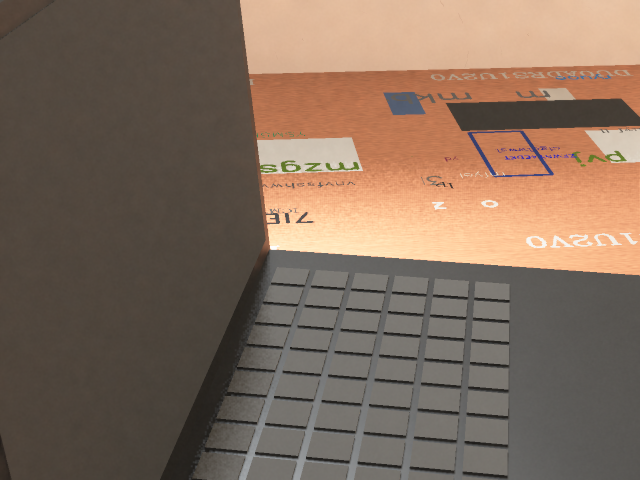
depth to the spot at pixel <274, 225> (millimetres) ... 646
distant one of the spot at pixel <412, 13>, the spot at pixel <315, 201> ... spot at pixel <412, 13>
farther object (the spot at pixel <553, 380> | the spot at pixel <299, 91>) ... spot at pixel <299, 91>
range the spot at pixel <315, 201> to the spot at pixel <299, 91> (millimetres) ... 196
